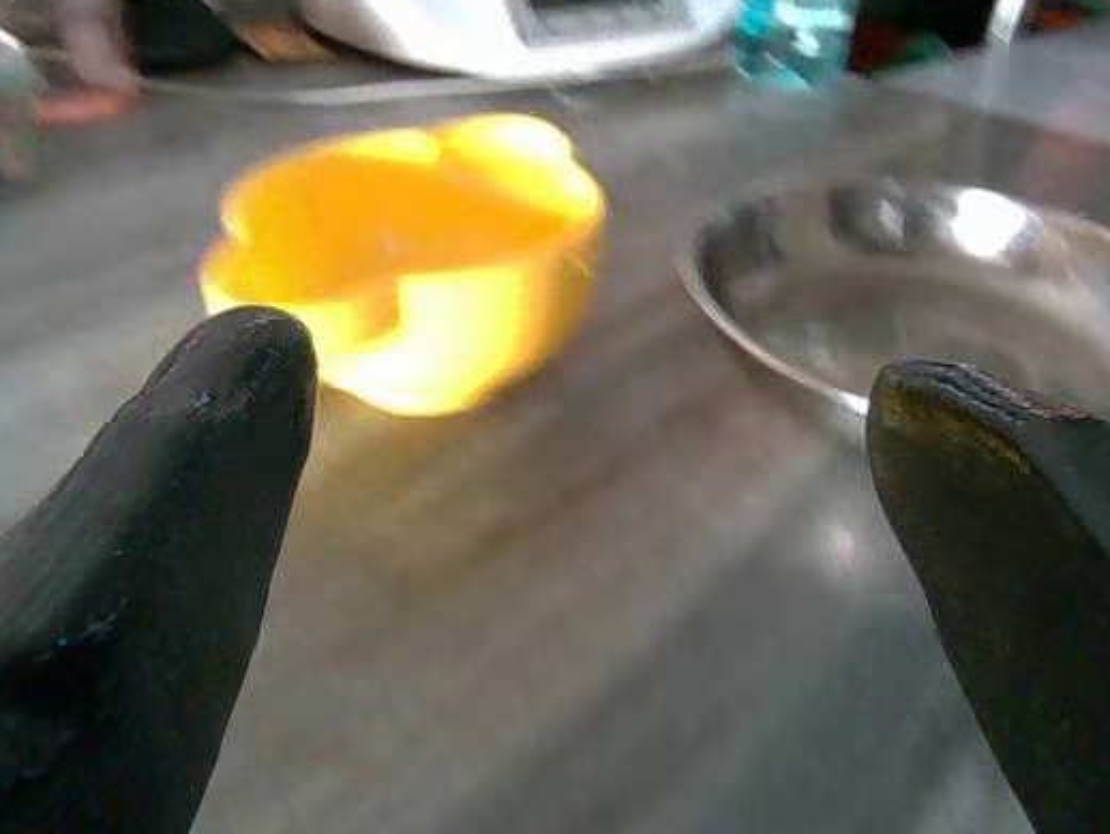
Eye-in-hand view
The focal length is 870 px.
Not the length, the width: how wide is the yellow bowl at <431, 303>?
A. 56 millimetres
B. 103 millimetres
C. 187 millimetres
B
